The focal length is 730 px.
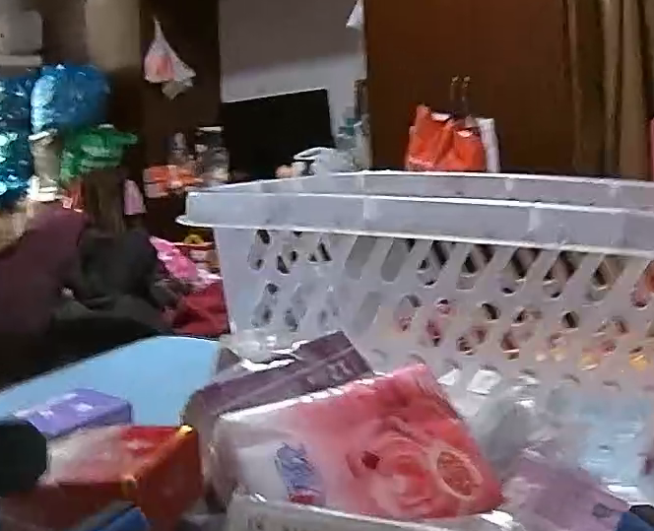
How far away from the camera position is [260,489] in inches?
7.75

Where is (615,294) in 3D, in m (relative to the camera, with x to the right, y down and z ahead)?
(0.100, 0.009, 0.243)

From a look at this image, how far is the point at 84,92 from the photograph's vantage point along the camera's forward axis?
3.26m

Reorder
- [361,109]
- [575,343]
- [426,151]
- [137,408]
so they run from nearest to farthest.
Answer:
[575,343]
[137,408]
[426,151]
[361,109]

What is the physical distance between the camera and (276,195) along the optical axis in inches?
11.93

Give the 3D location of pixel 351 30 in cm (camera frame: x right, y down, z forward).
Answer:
(9.6, -106.9, 322.5)

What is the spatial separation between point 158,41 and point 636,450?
133.52 inches

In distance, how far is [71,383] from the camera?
0.48m

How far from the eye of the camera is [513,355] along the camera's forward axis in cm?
27.1

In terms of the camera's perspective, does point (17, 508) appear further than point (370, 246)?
No

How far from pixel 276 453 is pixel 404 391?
0.05m

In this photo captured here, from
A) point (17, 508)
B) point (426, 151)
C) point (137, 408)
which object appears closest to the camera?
point (17, 508)

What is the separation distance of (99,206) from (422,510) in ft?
10.55

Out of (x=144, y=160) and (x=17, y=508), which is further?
(x=144, y=160)

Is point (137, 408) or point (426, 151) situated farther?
point (426, 151)

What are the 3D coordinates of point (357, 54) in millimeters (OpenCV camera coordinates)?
(125, -956, 3244)

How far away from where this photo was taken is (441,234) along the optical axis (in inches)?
10.41

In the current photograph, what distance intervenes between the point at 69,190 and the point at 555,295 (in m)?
3.17

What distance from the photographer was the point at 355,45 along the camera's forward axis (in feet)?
10.62

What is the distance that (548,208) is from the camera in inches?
9.62

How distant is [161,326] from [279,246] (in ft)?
2.80

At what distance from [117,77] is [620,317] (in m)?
3.50

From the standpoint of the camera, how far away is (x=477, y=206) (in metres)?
0.26
